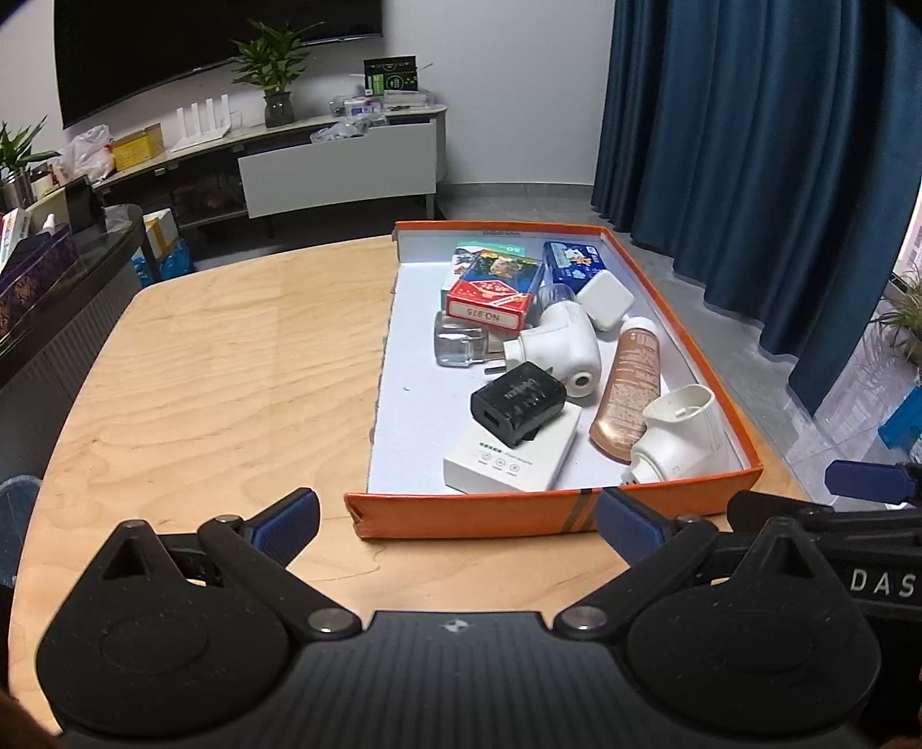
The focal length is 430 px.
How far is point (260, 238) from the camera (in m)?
1.51
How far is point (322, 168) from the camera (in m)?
1.15
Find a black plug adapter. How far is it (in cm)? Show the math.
Position in the image: (517, 404)
Edge pixels: (487, 429), (547, 373)
Apparent span = sqrt((547 - 487)^2 + (429 - 373)^2) = 82 px
True span ≈ 4.9 cm
Depth = focal length * true span / apparent span = 430 * 4.9 / 82 = 25.7 cm
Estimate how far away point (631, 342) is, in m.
0.32
